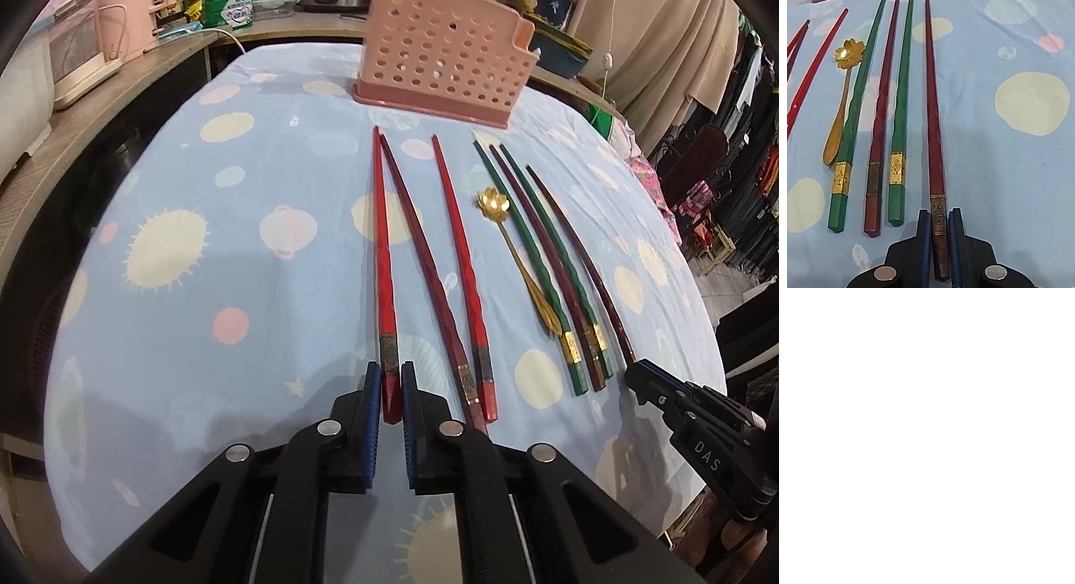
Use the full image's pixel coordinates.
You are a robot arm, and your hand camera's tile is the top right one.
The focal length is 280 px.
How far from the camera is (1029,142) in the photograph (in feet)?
0.466

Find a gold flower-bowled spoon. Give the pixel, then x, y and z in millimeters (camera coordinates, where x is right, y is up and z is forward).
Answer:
(849, 53), at (-67, 74, 213)

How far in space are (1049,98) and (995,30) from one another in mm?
77

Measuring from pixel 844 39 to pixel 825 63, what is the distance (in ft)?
0.108

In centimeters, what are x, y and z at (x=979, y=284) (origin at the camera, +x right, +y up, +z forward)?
(1.3, -4.0, 7.1)

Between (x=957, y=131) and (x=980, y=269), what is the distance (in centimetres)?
9.2

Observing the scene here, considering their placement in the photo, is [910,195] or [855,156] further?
[855,156]

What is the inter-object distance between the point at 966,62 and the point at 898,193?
10.2 cm

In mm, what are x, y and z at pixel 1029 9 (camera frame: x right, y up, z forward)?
(83, 115, 207)

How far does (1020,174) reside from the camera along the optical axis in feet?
0.440

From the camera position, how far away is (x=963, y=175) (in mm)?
141

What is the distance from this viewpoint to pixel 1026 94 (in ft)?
0.525

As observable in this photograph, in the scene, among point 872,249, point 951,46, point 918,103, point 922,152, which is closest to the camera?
point 872,249

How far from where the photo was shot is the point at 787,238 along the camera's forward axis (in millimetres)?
141

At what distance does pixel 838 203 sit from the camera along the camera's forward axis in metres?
0.142

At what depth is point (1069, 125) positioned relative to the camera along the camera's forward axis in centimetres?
14.2

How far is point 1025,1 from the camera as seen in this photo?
0.215 meters

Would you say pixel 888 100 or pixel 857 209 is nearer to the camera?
pixel 857 209
